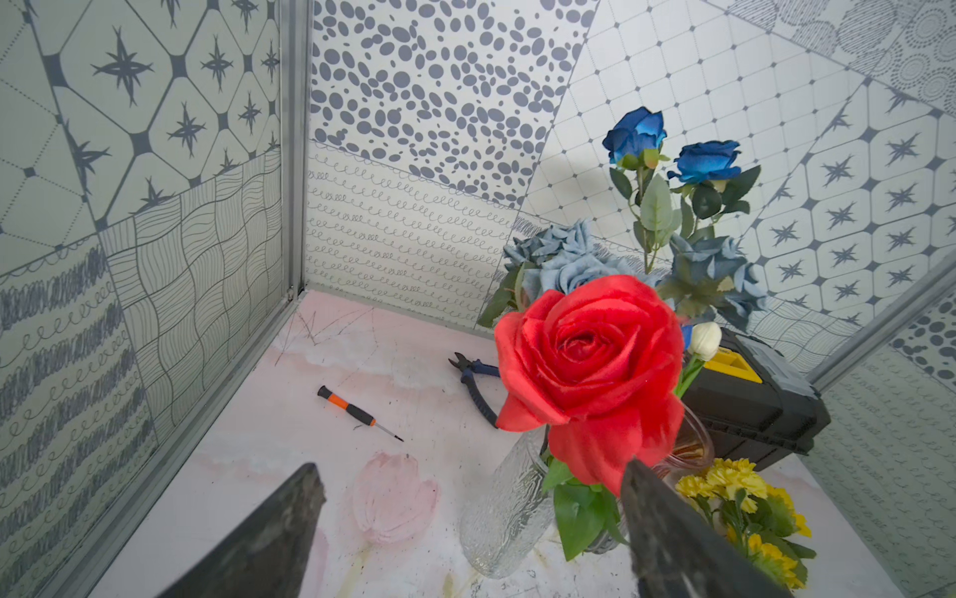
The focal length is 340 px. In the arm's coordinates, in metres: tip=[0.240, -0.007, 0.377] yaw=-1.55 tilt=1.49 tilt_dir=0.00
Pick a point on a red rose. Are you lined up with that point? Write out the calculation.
Red rose: at (592, 350)
Where the gripper would land, going straight down: below the image
Offset right in the image ≈ 0.049 m
Offset up in the image ≈ 0.054 m
Image right, in the arm's axes = (cos(yaw), sin(yaw)) = (cos(-1.55), sin(-1.55)) = (0.021, -1.000)
Image up, in the arm's axes = (-sin(yaw), cos(yaw)) = (1.000, 0.021)
Move = offset right * image right + offset up * image up = 0.049 * (0.021, -1.000) + 0.054 * (1.000, 0.021) = (0.055, -0.048) m
Goal = tip + move = (0.240, -0.007) + (0.055, -0.048) = (0.295, -0.055) m
Distance to move = sqrt(0.055^2 + (-0.048)^2) = 0.073 m
Lined up (within 0.02 m)? 0.073 >= 0.02, so no
